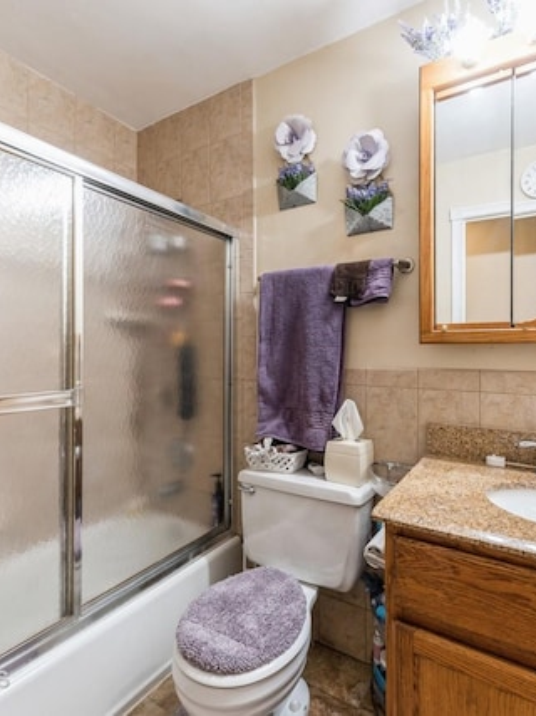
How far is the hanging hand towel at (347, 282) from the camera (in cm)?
136.9
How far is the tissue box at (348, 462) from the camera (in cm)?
131.2
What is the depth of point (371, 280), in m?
1.329
